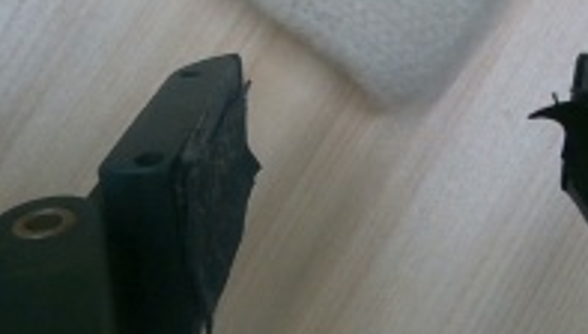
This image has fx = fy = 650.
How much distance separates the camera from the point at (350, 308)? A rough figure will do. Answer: about 7 in
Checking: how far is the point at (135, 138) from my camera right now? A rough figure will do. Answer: about 3 in
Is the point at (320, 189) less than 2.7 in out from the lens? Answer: no
